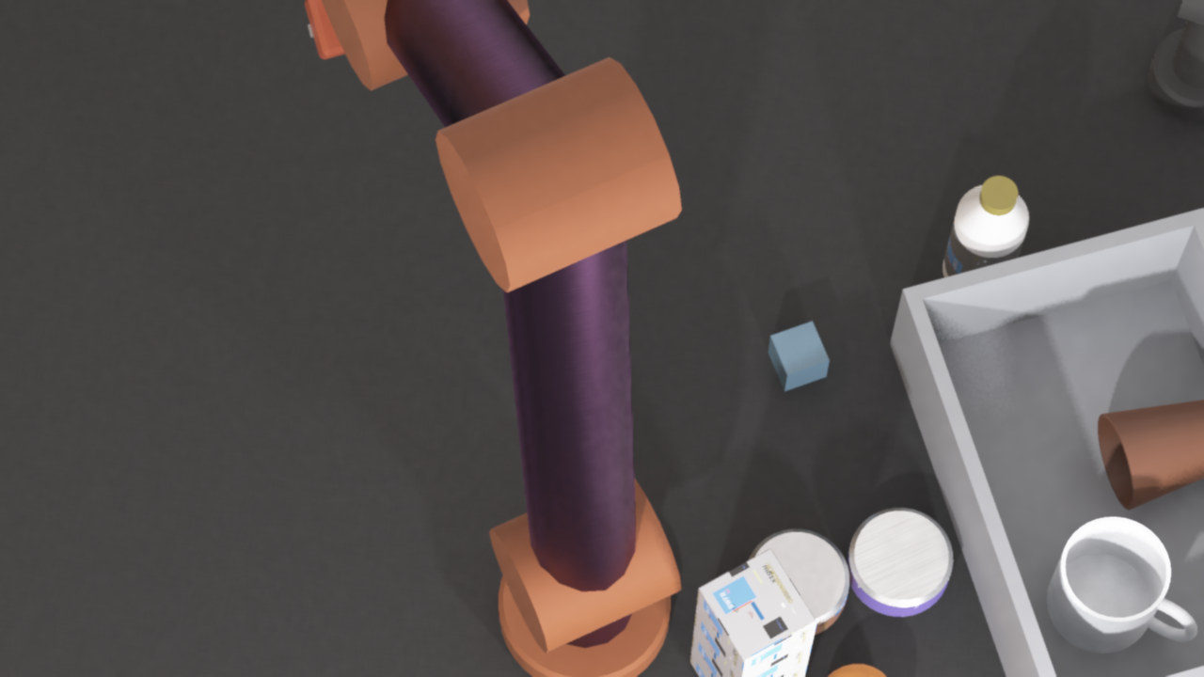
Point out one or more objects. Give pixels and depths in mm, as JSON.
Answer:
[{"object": "bottle", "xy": [987, 228], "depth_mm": 2769}, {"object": "can", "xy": [899, 561], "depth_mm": 2761}]

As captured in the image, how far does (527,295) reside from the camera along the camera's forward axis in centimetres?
215.0

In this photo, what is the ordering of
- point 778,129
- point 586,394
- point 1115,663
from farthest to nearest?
point 778,129, point 1115,663, point 586,394

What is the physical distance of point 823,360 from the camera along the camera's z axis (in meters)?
2.823

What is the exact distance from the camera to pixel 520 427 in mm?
2386

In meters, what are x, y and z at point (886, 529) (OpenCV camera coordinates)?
(0.232, 0.156, 2.771)

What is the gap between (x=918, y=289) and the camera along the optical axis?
2759mm

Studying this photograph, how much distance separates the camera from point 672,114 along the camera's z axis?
9.673 feet

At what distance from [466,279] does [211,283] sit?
0.217m

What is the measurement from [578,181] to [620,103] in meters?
0.054

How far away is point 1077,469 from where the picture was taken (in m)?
2.826

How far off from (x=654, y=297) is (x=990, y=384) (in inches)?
11.56

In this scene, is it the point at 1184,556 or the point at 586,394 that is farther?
the point at 1184,556

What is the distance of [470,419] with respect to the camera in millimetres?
2841

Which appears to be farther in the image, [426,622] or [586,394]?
[426,622]

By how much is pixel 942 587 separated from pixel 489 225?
0.854m

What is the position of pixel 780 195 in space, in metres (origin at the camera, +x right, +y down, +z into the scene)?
(0.153, -0.123, 2.920)

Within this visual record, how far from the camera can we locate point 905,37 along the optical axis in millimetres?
2978
